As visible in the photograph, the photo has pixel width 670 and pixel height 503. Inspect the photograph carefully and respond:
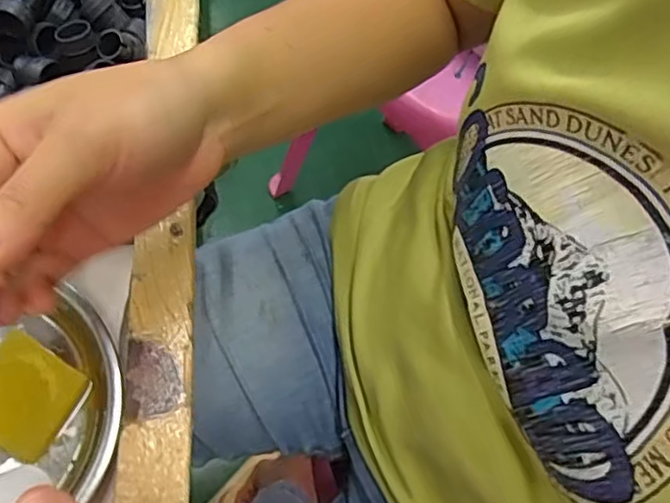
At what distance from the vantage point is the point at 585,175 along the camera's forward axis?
23.8cm

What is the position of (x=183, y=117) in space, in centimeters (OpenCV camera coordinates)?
(-5.5, -4.8, 21.1)

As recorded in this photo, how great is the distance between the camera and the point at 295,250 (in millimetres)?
432

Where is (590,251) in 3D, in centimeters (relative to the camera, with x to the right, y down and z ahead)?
(8.6, -0.1, 23.6)

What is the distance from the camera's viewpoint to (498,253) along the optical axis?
27.2 centimetres

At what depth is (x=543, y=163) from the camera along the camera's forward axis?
0.249 meters

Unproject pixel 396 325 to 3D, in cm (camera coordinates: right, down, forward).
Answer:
(2.9, 3.9, 34.8)

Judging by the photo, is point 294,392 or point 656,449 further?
point 294,392

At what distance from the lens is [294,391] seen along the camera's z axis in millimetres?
416

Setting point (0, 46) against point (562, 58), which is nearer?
point (562, 58)

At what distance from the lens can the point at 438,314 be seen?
329 millimetres

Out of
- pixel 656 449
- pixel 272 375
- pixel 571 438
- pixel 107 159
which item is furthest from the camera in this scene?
pixel 272 375

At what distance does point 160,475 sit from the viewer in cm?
23.7

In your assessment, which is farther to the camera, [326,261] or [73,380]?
[326,261]

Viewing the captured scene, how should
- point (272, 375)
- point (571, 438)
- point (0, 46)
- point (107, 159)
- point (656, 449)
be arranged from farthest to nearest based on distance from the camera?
1. point (272, 375)
2. point (0, 46)
3. point (571, 438)
4. point (656, 449)
5. point (107, 159)

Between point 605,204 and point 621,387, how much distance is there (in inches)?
2.41

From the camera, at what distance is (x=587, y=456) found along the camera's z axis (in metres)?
0.241

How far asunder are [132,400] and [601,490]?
174 millimetres

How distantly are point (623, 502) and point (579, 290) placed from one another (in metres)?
0.069

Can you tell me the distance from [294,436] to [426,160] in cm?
20.8

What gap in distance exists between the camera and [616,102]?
0.224m

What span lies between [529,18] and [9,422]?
0.271 m

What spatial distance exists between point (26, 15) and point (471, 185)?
244mm
